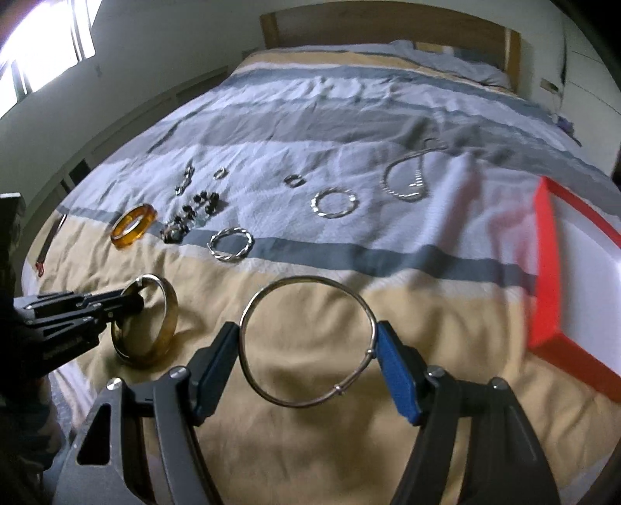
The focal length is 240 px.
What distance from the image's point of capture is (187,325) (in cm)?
15.6

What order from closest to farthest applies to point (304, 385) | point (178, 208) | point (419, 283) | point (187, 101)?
point (304, 385)
point (419, 283)
point (178, 208)
point (187, 101)

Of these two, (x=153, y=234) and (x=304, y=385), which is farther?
(x=153, y=234)

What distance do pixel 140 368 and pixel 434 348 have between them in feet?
0.678

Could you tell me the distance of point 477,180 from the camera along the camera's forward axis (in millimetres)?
216

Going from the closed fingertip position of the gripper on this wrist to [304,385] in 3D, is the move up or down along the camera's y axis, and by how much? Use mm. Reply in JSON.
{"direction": "down", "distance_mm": 32}

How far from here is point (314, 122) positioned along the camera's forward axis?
34.9 centimetres

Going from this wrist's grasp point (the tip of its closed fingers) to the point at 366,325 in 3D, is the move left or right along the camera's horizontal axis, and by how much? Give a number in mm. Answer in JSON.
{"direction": "right", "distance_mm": 35}

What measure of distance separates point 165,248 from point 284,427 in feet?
0.666

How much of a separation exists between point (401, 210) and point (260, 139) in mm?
255

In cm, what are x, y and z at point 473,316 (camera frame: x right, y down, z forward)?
(11.2, 3.7, 12.9)

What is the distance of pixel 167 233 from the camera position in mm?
231

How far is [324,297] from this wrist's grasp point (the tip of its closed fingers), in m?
0.033

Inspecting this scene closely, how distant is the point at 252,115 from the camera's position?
1.434ft

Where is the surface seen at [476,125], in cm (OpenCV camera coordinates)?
(33.2, -26.5, 31.9)

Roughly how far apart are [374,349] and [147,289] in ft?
0.637

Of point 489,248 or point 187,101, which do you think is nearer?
point 489,248

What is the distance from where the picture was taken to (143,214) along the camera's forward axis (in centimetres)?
26.0

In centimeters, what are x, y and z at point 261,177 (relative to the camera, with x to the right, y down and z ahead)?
(-5.2, -9.7, 26.2)

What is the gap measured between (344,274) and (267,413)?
105mm

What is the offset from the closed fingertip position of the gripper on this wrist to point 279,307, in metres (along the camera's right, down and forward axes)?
(-0.020, -0.006, 0.029)

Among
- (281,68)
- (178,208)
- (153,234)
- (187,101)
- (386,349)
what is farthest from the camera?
(187,101)

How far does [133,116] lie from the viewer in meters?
0.960

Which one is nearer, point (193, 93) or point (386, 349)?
point (386, 349)

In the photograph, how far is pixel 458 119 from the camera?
0.339 m

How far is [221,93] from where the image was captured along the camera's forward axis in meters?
0.753

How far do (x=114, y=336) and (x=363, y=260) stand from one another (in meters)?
0.216
